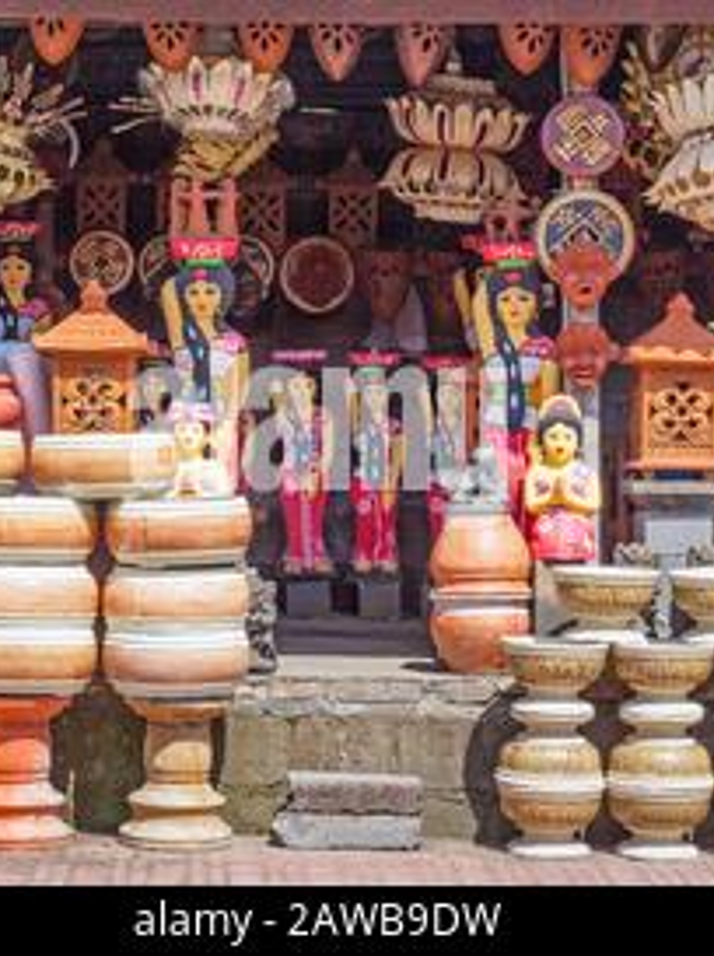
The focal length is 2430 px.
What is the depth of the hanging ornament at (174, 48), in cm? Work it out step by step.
Endpoints: (143, 32), (199, 32)
Real span ~ 20.1 cm
Span in the image = 199 - 143 = 56 px
Distance from the camera = focal length * real span / span in the image = 2430 * 20.1 / 56 = 872.2 cm
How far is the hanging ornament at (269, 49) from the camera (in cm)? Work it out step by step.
Endpoints: (237, 36), (294, 36)
Real span ~ 20.1 cm
Span in the image = 294 - 237 = 57 px
Distance from the camera = focal length * real span / span in the image = 2430 * 20.1 / 57 = 856.9 cm
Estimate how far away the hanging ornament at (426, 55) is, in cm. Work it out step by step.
Endpoints: (420, 23), (420, 85)
Real span ~ 22.3 cm
Span in the image = 85 - 23 = 62 px
Distance from the camera = focal length * real span / span in the image = 2430 * 22.3 / 62 = 874.0 cm
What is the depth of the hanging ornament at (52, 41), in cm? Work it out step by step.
Endpoints: (28, 31), (84, 31)
Real span ~ 20.1 cm
Span in the image = 84 - 28 = 56 px
Distance from the camera = focal length * real span / span in the image = 2430 * 20.1 / 56 = 872.2 cm
